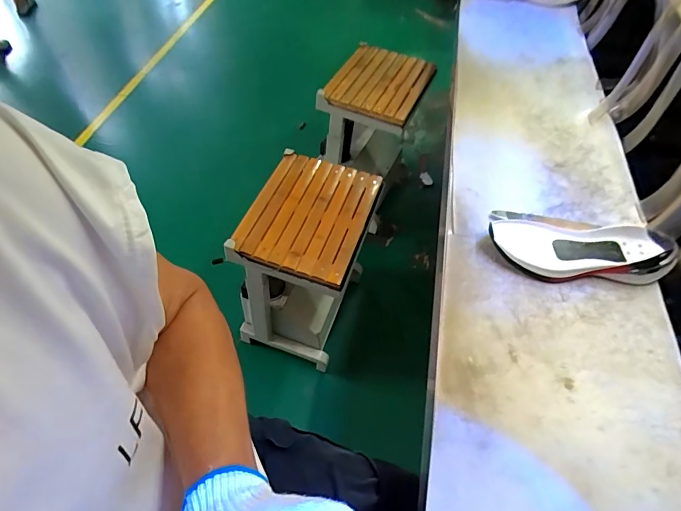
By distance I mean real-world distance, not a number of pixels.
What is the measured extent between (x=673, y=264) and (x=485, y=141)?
362mm

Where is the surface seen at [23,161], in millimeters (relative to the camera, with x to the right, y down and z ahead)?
(-159, -47, 197)

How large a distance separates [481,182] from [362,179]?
410 millimetres

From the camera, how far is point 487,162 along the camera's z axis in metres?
0.798

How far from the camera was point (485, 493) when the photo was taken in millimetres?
467

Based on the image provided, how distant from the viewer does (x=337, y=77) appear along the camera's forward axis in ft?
4.317

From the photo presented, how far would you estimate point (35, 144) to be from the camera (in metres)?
0.207

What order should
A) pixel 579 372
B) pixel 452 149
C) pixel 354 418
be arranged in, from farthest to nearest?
pixel 354 418 → pixel 452 149 → pixel 579 372

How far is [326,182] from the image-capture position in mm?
1095

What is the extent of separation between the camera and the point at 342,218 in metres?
1.029

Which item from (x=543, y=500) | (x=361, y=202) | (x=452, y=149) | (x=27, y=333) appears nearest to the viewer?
(x=27, y=333)

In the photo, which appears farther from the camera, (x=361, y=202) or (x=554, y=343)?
(x=361, y=202)

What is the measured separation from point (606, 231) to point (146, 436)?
0.673 meters

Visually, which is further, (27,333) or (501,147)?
(501,147)

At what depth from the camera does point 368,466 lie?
0.613 m

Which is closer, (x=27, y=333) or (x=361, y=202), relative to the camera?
(x=27, y=333)

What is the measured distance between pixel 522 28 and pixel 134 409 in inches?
47.87

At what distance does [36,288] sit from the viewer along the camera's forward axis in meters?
0.201

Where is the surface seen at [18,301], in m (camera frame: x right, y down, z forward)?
(-0.158, 0.023, 0.192)

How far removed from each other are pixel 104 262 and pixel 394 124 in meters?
1.153

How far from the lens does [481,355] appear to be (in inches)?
22.08

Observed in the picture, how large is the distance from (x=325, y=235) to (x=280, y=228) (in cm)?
11.1

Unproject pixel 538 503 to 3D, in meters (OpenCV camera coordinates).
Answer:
(0.209, 0.264, 0.468)
